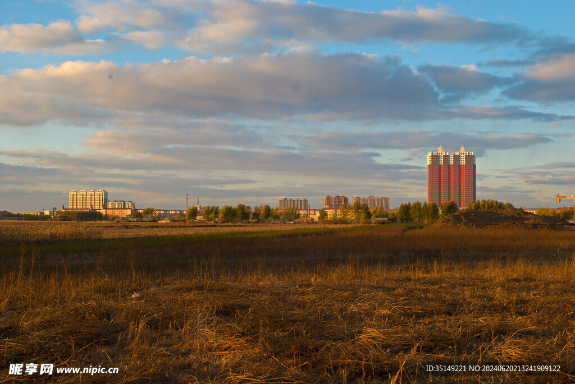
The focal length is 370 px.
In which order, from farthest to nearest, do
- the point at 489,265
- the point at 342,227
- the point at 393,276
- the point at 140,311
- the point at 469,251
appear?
1. the point at 342,227
2. the point at 469,251
3. the point at 489,265
4. the point at 393,276
5. the point at 140,311

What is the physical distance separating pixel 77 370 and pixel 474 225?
39.0 metres

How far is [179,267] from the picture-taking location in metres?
13.2

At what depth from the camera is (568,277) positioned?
8617mm

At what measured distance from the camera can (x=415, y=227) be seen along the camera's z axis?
50812 mm

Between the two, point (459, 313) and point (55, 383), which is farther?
point (459, 313)

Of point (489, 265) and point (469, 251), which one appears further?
point (469, 251)

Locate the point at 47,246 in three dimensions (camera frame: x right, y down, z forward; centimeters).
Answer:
(-1497, 340, 2325)

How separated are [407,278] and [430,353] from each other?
16.3ft

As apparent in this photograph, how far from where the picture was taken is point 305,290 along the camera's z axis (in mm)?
6691

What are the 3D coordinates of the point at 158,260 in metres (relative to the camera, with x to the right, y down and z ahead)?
(-5.36, 2.87, 15.50)

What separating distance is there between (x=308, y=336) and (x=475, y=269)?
8016 millimetres

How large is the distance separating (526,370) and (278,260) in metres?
12.5

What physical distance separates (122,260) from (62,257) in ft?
13.1

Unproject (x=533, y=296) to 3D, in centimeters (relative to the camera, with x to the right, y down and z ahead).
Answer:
(405, 173, 615)

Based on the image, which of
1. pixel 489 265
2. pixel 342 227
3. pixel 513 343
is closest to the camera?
pixel 513 343

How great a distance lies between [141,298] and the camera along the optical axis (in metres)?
6.32

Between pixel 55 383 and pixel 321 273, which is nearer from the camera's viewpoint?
pixel 55 383

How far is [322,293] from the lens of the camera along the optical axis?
6.39 meters

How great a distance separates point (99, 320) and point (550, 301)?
22.0 ft

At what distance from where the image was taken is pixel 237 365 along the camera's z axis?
359cm

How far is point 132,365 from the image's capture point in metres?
3.58

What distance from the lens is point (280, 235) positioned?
33.4 meters
